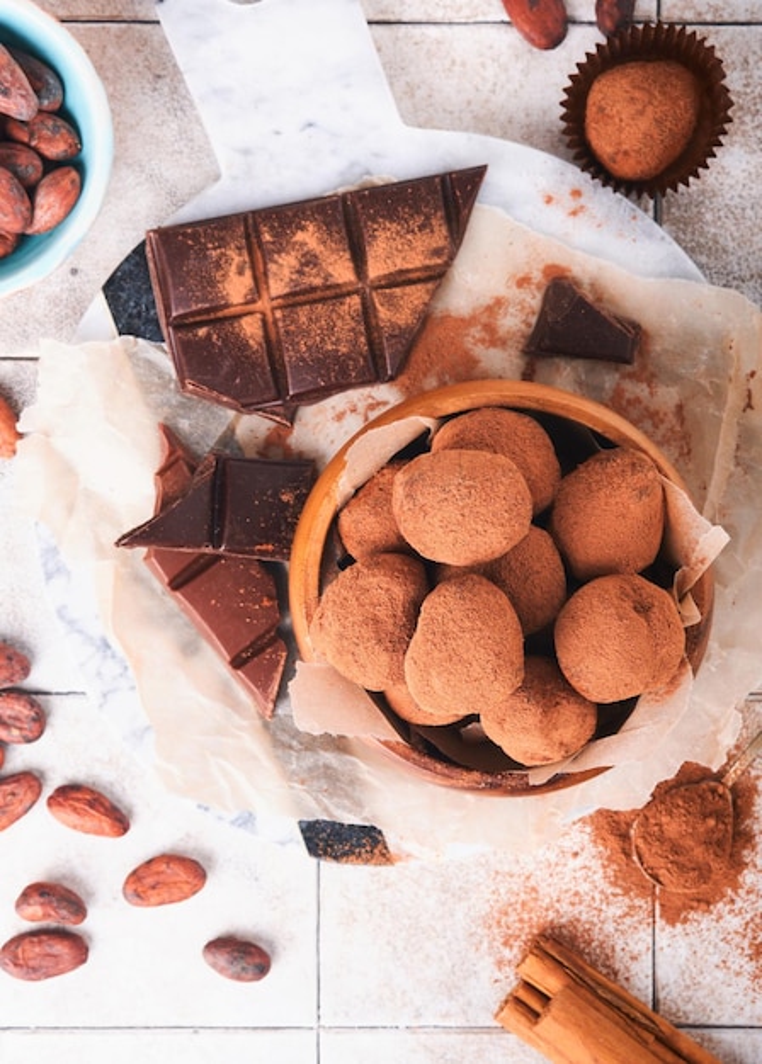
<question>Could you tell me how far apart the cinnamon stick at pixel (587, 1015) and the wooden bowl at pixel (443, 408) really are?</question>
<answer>21.7 centimetres</answer>
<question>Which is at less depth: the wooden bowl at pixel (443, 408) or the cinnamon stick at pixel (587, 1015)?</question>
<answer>the wooden bowl</answer>
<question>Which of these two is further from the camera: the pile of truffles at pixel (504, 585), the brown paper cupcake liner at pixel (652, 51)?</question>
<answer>the brown paper cupcake liner</answer>
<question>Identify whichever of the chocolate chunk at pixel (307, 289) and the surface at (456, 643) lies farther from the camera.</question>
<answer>the chocolate chunk at pixel (307, 289)</answer>
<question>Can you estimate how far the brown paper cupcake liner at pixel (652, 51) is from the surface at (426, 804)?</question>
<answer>23.9 centimetres</answer>
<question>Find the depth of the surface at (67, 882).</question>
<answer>54.6 centimetres</answer>
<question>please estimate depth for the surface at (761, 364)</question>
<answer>49.6 centimetres</answer>
